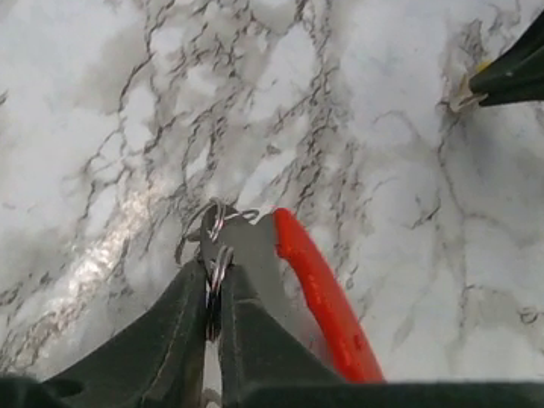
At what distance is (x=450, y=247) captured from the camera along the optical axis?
0.30 metres

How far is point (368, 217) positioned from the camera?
284mm

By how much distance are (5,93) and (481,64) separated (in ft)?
0.92

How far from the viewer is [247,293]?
0.12 m

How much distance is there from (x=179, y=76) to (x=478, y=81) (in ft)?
0.53

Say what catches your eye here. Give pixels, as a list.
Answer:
- keyring [326, 304]

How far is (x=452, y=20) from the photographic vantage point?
0.39 meters

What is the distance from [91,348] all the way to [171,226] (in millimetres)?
58

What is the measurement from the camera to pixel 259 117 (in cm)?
28.2

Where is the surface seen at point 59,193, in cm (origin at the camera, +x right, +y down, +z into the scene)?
(-8.1, -0.4, 22.3)

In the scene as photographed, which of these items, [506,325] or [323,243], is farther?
[506,325]

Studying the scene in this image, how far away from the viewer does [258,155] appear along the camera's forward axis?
27.2 cm

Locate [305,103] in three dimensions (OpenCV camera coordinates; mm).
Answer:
(16, -50, 298)

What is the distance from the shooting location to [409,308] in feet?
0.89

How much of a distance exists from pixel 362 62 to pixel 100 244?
0.605 feet

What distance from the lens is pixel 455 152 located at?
0.33 metres

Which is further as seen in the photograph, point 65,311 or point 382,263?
point 382,263

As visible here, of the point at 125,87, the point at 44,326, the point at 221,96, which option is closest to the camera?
the point at 44,326
